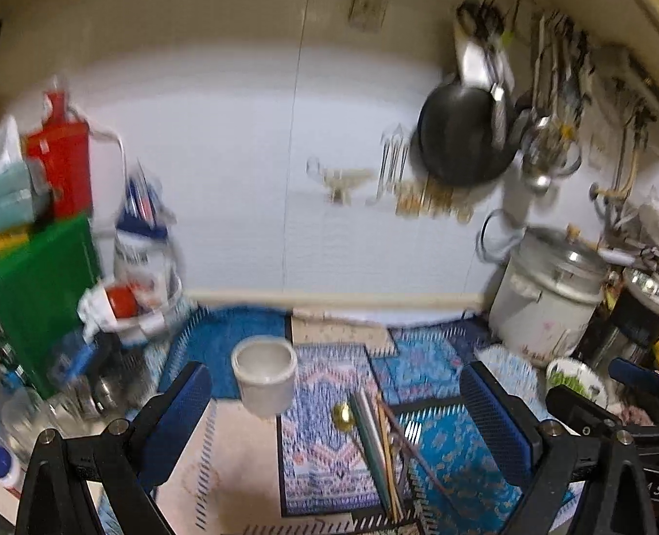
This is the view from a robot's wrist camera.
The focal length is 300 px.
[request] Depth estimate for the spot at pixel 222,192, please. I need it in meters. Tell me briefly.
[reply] Its depth is about 0.528 metres.
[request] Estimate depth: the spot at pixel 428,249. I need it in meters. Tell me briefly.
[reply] The depth is 0.641 metres.
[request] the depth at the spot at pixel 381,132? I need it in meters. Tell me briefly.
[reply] It's about 0.515 metres away.
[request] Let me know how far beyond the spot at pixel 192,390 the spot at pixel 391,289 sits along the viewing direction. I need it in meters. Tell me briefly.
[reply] The spot at pixel 391,289 sits 0.580 metres further back.
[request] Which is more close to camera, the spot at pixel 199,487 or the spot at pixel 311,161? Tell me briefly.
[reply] The spot at pixel 199,487 is nearer the lens.
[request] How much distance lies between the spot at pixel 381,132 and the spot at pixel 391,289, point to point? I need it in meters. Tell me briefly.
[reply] I get 0.346 metres.
